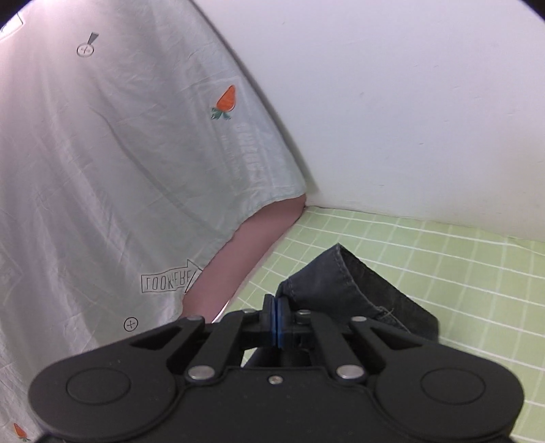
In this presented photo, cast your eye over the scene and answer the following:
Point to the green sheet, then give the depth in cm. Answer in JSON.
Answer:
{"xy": [460, 273], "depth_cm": 23.2}

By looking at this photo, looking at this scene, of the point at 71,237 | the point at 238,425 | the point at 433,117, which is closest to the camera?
the point at 238,425

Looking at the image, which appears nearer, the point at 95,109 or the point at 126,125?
the point at 95,109

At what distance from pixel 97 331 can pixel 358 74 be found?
55.3 cm

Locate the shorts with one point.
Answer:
(344, 286)

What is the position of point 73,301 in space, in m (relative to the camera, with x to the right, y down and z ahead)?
(-0.333, 0.101, 0.300)

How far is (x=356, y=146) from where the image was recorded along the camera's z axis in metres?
0.36

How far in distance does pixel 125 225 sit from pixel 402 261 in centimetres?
39.4

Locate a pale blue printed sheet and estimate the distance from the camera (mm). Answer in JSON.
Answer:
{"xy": [119, 153], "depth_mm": 308}

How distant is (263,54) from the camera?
0.975 feet

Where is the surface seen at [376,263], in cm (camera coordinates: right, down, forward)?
(11.9, 3.2, 30.0)

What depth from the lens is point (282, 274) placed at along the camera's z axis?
0.37 m

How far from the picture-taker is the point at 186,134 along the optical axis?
1.226 ft

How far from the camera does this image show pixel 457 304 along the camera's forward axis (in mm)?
215

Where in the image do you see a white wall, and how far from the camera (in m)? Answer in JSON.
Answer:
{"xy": [409, 102], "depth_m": 0.236}

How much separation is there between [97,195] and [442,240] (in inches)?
18.34

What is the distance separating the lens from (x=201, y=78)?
1.087 feet

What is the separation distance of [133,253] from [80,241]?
3.74 inches

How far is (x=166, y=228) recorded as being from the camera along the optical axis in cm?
40.3

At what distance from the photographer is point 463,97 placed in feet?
0.59

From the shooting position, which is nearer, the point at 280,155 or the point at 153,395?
the point at 153,395
